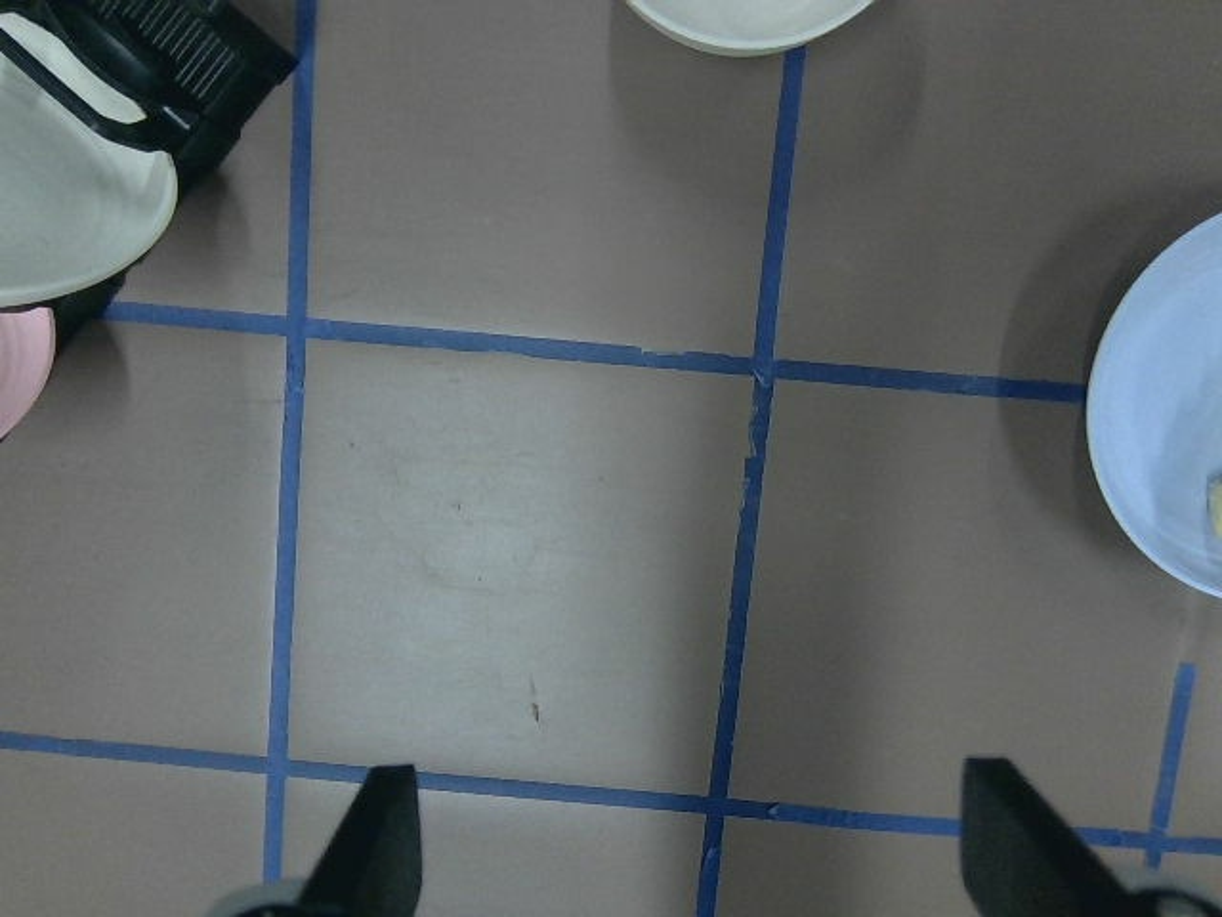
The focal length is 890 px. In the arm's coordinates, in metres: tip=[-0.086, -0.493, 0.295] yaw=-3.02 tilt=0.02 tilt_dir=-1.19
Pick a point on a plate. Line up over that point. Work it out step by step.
Plate: pixel (1156, 373)
Spot straight below the gripper: (648, 519)
Offset right in the image ≈ 0.257 m
Offset up in the image ≈ 0.069 m
Image right, in the arm's axes = (cos(yaw), sin(yaw)) = (cos(-3.02), sin(-3.02)) = (-0.993, -0.121)
Image up, in the arm's axes = (-sin(yaw), cos(yaw)) = (0.121, -0.993)
Move = offset right * image right + offset up * image up = 0.257 * (-0.993, -0.121) + 0.069 * (0.121, -0.993) = (-0.247, -0.100) m
New position = tip + move = (-0.086, -0.493) + (-0.247, -0.100) = (-0.333, -0.593) m
Distance to move = sqrt((-0.247)^2 + (-0.100)^2) = 0.266 m
Lined up to begin with (within 0.02 m)? 0.266 >= 0.02, so no
